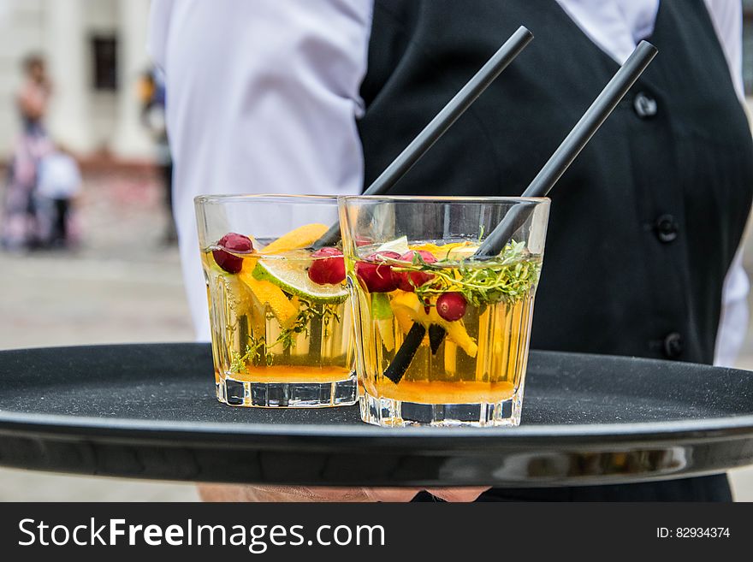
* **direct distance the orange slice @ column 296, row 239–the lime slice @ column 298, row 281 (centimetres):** 2.3
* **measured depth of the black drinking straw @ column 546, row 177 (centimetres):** 74.0
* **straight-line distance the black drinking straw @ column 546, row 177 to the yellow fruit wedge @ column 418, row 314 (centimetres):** 8.1
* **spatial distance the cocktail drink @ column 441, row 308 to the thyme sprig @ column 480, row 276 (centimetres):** 2.2
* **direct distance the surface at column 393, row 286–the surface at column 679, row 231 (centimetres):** 28.3
